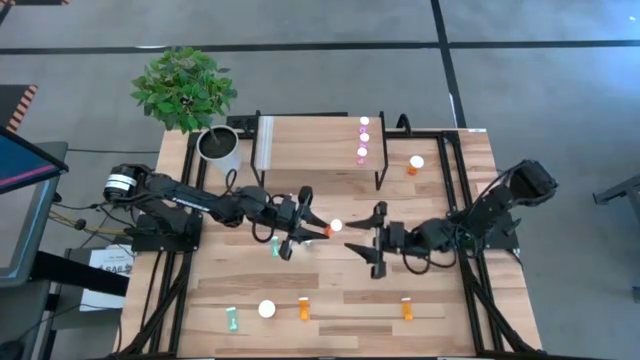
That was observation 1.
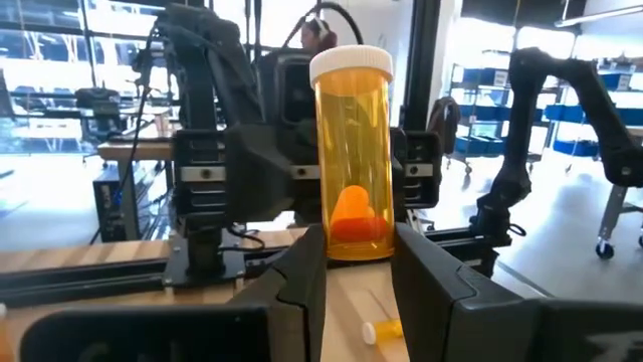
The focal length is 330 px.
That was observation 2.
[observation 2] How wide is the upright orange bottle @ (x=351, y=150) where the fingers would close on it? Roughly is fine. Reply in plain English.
Somewhere near 0.02 m.

